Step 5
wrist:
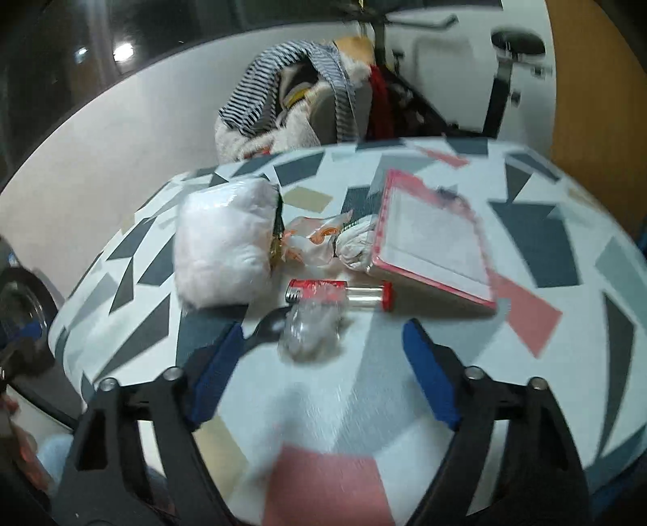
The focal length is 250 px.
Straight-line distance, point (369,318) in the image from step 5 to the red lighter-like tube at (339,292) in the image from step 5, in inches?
1.2 inches
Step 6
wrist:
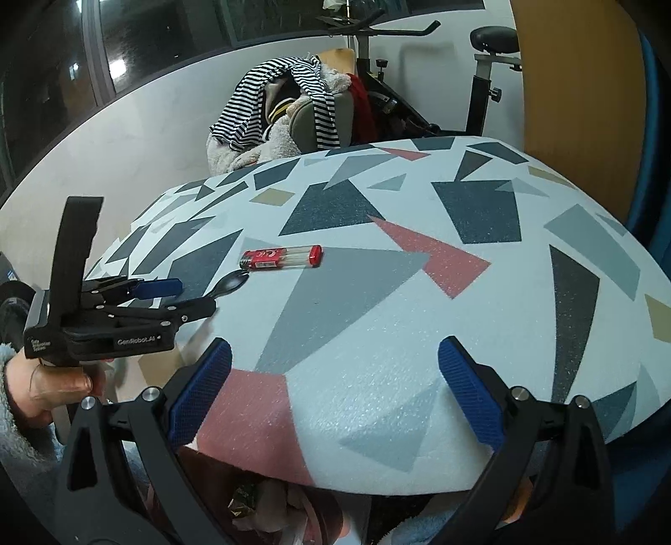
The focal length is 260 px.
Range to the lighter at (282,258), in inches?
9.3 inches
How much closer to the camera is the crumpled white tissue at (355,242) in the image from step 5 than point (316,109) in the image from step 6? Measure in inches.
19.1 inches
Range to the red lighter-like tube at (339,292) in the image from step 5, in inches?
7.3 inches
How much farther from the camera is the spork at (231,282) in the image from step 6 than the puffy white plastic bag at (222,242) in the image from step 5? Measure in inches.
2.2 inches
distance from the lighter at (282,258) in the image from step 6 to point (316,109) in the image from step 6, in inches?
25.1 inches
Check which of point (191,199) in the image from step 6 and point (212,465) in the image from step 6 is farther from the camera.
point (191,199) in the image from step 6
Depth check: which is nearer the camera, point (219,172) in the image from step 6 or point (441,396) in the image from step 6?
point (441,396) in the image from step 6
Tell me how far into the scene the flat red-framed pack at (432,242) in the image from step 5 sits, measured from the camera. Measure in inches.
6.8 inches
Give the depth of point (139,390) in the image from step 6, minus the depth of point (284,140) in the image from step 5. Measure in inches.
-19.9 inches
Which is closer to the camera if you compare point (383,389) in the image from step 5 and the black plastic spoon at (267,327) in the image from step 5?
point (383,389) in the image from step 5
